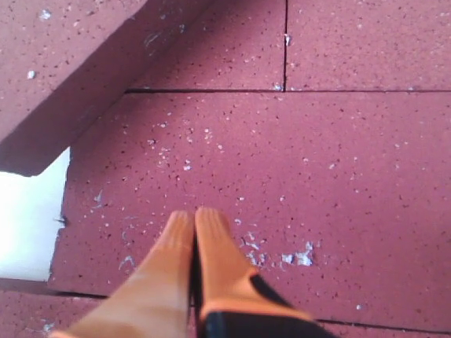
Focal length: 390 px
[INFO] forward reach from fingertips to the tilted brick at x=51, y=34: 112 millimetres.
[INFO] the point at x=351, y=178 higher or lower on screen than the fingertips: Higher.
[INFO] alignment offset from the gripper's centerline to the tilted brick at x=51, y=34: 76 millimetres to the left, 50 millimetres up.
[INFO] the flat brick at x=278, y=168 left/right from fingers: 46 millimetres to the right.
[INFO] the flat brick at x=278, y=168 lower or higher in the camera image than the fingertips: Higher.
